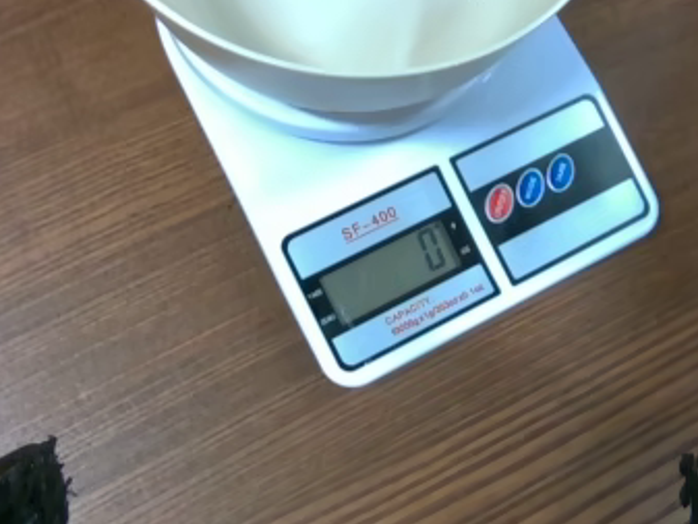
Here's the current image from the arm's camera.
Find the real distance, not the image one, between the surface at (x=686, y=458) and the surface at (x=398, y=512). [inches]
4.7 inches
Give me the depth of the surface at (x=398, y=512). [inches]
10.1 inches
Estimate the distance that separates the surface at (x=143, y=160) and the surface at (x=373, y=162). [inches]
3.7 inches
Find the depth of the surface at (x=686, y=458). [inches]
10.4 inches
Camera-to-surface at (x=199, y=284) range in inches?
10.6 inches
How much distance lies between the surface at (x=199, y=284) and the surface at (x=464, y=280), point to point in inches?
4.1 inches
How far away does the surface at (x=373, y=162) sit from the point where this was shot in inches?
10.1 inches
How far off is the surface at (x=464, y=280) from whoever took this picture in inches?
10.1 inches
